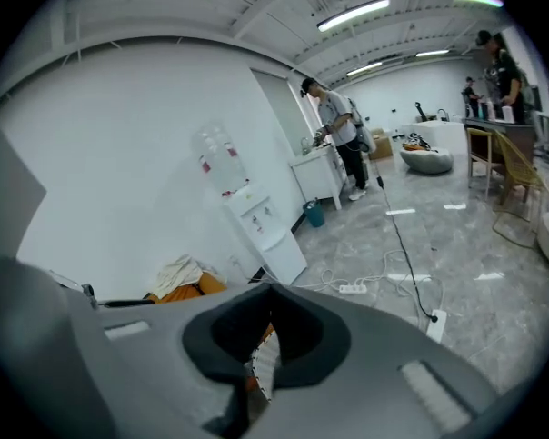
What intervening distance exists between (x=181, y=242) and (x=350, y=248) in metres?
1.325

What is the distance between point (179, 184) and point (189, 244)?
426 mm

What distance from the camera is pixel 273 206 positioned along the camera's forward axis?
910mm

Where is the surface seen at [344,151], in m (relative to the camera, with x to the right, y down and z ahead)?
(0.900, -0.864, 1.528)

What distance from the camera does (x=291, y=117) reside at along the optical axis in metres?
2.192

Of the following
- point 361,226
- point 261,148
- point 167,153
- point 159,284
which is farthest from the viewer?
point 261,148

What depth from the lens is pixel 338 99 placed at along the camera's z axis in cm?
112.5

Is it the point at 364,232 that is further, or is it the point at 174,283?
the point at 364,232

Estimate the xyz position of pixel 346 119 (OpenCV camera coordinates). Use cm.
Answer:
(81.0, -110.9, 121.7)

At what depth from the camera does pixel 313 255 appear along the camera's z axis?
124.9 cm

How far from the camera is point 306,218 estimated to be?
1.894 metres

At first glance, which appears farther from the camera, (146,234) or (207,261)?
(207,261)

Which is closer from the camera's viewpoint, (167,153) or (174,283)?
(174,283)

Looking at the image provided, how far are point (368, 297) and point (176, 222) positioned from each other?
4.360 feet

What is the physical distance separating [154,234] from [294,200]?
1499mm

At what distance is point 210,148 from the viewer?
0.710 m

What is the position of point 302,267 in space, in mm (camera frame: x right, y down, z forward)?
(235, 409, 1120)

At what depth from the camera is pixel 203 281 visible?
728mm

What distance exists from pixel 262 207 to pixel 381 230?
1.082 metres

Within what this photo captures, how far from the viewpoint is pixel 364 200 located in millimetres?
1581

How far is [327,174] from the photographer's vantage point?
1530 millimetres

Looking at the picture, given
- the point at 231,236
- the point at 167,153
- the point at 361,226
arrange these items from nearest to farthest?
the point at 167,153, the point at 231,236, the point at 361,226

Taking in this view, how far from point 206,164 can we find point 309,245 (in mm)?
1182
